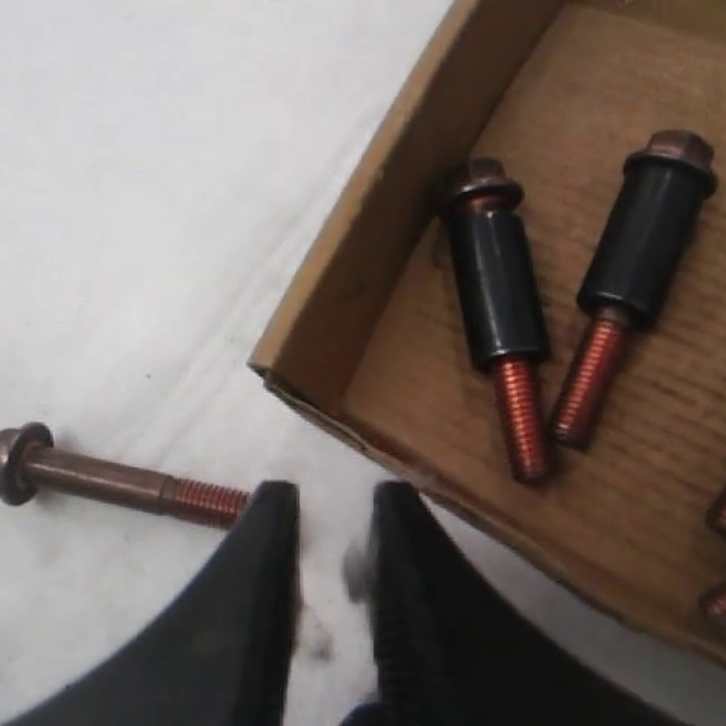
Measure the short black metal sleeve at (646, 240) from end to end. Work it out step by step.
Actual size: about 3.6 cm
Edge pixels: (622, 307), (675, 160)
Apparent size = sqrt((675 - 622)^2 + (307 - 160)^2) = 156 px
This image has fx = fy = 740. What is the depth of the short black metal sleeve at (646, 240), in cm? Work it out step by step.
Distance = focal length * actual size / apparent size = 740 * 3.6 / 156 = 17.1 cm
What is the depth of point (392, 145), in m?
0.156
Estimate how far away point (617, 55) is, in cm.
19.4
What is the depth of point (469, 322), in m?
0.168
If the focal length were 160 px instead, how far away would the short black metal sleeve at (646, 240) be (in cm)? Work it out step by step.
Distance = focal length * actual size / apparent size = 160 * 3.6 / 156 = 3.7 cm
